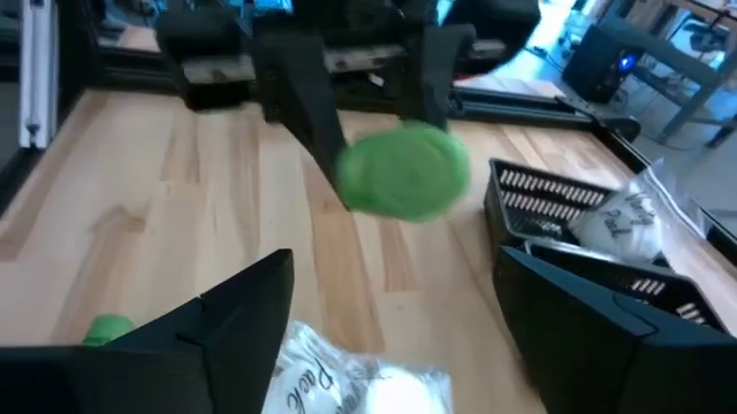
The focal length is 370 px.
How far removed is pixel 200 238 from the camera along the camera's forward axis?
0.303 meters

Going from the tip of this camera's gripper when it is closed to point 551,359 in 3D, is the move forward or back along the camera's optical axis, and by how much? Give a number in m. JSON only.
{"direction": "back", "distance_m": 0.029}

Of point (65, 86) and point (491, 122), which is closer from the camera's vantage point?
point (65, 86)

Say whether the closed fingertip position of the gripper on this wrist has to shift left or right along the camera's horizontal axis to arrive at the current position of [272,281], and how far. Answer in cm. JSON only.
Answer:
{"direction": "left", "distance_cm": 3.2}

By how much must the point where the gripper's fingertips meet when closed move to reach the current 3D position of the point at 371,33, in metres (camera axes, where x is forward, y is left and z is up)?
(0.073, 0.008, 0.102)

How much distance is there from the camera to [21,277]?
0.248m

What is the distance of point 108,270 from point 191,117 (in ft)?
0.695

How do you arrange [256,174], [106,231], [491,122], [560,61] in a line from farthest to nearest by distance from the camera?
[560,61]
[491,122]
[256,174]
[106,231]

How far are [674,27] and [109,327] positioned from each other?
412.4cm

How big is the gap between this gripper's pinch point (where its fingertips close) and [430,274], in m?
0.227

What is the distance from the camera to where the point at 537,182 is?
0.397 metres

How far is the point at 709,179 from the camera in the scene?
8.306 ft

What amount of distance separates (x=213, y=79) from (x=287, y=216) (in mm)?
176

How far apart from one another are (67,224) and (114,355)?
0.318 m

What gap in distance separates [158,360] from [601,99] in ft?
12.481

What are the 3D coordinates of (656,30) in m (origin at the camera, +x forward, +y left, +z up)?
(3.102, -2.426, 1.455)

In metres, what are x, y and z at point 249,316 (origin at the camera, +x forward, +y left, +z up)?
(0.074, 0.023, -0.022)

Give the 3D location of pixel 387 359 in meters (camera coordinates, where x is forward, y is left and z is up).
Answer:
(0.263, -0.015, -0.109)

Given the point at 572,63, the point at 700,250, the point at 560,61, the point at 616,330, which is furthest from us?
the point at 560,61

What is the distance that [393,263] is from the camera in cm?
32.8

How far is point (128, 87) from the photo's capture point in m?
0.426

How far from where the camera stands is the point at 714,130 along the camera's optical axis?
3.030 meters

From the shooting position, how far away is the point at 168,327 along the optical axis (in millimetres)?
62

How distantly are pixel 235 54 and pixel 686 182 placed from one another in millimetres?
3133

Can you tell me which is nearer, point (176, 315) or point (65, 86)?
point (176, 315)

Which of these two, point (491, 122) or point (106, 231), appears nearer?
point (106, 231)

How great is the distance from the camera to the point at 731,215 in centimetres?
224.5
